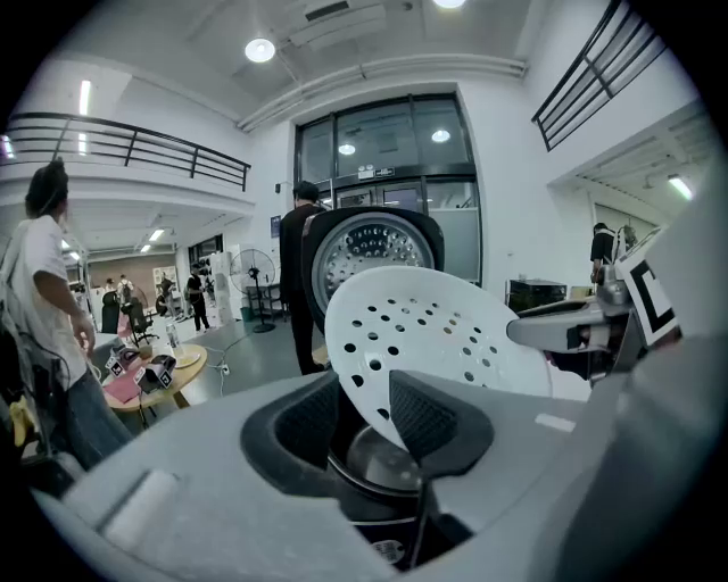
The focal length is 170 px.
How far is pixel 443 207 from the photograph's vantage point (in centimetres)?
256.4

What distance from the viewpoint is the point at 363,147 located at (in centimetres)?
274.5

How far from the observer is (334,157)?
9.500 ft

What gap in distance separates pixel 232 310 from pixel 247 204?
7.999 ft

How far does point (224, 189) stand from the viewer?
8.273 feet

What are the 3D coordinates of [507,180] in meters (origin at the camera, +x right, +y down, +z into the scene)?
(2.229, -1.671, 1.888)

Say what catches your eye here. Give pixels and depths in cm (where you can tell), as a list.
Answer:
- metal inner pot (381, 460)
- tray (432, 335): 15.4 cm

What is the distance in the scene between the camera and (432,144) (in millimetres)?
2377

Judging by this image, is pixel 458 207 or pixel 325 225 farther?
pixel 458 207

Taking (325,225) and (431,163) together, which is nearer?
(325,225)

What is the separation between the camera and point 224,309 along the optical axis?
3541 mm

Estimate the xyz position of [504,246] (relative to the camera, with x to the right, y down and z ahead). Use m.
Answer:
(2.145, -0.651, 2.117)

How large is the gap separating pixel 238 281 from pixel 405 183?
384.2cm

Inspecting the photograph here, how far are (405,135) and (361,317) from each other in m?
3.758

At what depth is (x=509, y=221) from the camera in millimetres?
2023

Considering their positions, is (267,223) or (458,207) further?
(267,223)

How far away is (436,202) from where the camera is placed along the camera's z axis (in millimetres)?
2582

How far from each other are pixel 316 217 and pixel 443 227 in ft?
9.612
